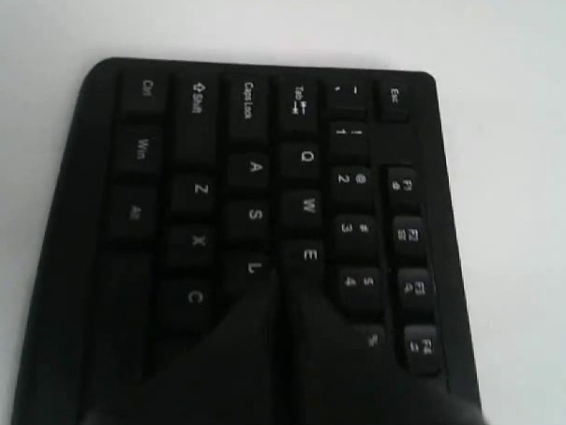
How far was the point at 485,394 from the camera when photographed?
172 millimetres

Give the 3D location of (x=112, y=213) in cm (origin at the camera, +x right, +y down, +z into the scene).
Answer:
(-5.7, 0.0, 15.4)

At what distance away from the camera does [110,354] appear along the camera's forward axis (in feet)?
0.465

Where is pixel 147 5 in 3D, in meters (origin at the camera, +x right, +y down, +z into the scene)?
(-0.059, -0.090, 0.197)

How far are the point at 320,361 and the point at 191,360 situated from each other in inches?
0.79

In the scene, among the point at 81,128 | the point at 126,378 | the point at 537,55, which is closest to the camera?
the point at 126,378

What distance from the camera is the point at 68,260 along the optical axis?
15.1cm

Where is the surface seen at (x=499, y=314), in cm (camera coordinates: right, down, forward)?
(8.3, 3.9, 18.2)

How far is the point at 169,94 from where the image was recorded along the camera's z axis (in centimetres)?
17.0

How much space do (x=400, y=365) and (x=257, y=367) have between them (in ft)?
0.308

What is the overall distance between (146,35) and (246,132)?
69 millimetres

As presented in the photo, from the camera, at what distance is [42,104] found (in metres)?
0.177

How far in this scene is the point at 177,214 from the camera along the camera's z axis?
15.6cm

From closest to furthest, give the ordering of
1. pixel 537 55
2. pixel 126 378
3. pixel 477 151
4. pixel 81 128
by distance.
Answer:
pixel 126 378, pixel 81 128, pixel 477 151, pixel 537 55

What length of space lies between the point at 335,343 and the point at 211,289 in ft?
0.259

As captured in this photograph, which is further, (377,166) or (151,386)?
(377,166)

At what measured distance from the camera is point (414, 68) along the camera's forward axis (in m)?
0.210

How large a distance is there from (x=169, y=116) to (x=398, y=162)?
87 millimetres

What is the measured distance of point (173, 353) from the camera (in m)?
0.143

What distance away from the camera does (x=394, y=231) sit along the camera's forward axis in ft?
0.532

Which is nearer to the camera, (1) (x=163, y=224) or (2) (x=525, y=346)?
(1) (x=163, y=224)

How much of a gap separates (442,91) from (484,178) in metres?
0.044

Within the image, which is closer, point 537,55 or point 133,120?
point 133,120
